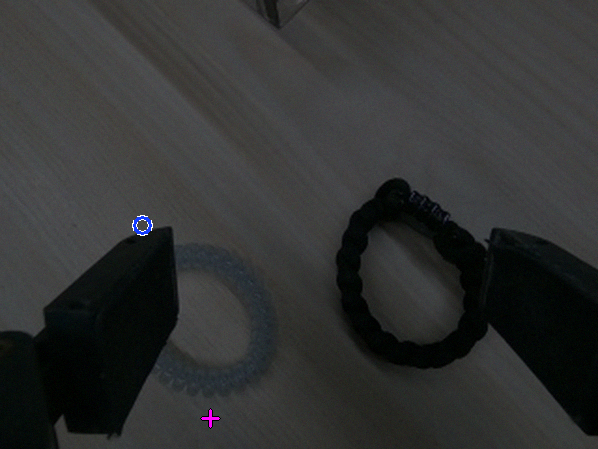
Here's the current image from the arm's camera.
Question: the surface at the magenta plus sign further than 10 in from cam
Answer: no

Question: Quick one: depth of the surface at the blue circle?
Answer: about 5.7 in

